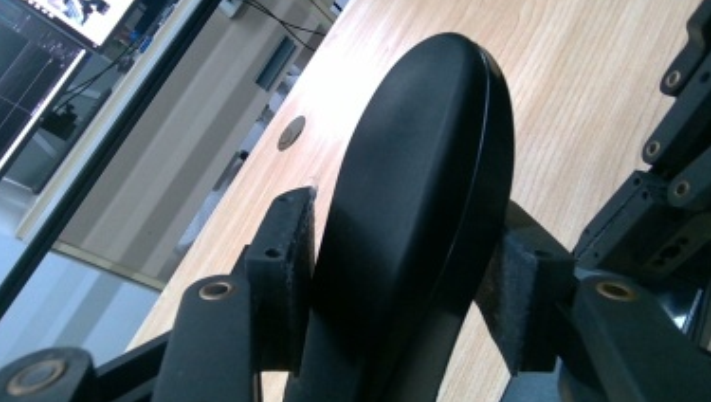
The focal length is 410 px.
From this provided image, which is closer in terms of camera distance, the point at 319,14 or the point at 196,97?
the point at 196,97

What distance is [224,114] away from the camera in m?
1.47

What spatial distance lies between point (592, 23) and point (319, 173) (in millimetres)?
243

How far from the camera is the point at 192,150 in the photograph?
56.37 inches

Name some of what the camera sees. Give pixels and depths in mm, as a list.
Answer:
- case (419, 162): 77 mm

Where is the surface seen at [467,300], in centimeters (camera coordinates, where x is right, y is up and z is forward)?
(2.2, -1.9, 8.1)

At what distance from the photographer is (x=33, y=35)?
142.6 centimetres

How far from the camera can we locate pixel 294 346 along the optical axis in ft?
0.26

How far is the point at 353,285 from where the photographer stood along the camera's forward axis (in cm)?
8.3

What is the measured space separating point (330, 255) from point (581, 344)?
0.05m

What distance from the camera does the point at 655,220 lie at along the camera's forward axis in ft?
0.42

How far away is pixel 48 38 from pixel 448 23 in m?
1.67

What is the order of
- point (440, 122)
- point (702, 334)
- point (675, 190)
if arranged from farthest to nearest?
1. point (702, 334)
2. point (675, 190)
3. point (440, 122)

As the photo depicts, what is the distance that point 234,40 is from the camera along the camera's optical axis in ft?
4.65

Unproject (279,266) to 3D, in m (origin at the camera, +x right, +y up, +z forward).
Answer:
(-0.014, -0.012, 0.074)

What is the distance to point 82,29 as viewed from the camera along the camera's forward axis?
1.50 metres

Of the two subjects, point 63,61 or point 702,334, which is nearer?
point 702,334

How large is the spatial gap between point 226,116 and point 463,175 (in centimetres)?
151.3
